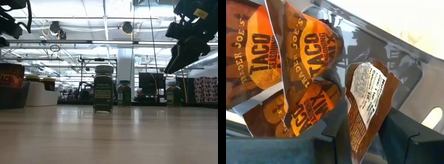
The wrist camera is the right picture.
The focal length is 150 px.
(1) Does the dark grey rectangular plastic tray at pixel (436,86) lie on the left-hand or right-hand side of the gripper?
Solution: right
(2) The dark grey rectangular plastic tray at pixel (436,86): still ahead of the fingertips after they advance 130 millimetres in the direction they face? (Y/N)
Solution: N
